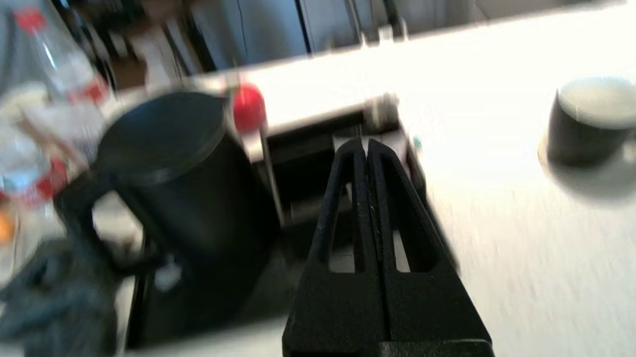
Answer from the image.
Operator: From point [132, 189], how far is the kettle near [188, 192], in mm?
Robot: Approximately 44 millimeters.
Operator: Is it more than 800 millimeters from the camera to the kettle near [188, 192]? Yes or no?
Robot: No.
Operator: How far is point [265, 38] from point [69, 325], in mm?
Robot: Approximately 1717 millimeters.
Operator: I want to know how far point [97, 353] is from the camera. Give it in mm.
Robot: Approximately 416 millimeters.
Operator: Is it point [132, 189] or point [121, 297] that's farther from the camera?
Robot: Point [121, 297].
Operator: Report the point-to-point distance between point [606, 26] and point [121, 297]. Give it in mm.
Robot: Approximately 826 millimeters.
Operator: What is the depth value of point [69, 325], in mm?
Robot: Approximately 442 millimeters.
